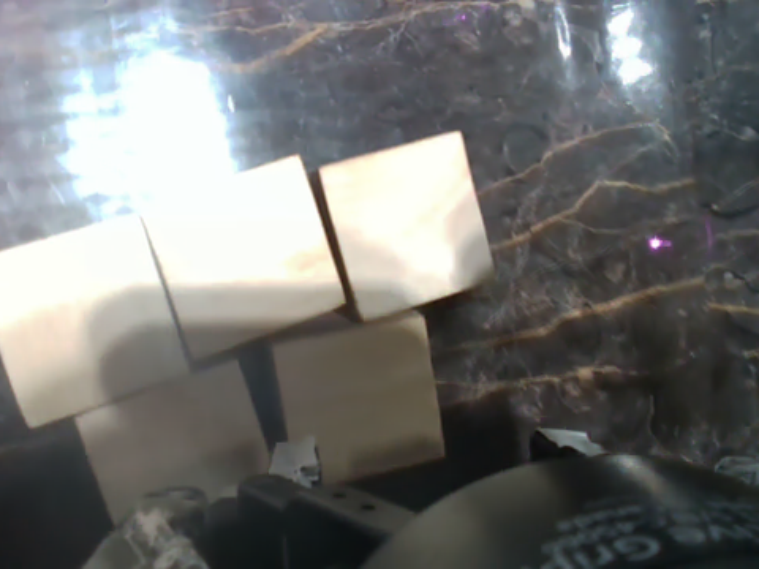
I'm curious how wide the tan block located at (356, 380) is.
49 mm
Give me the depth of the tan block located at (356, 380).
222 mm
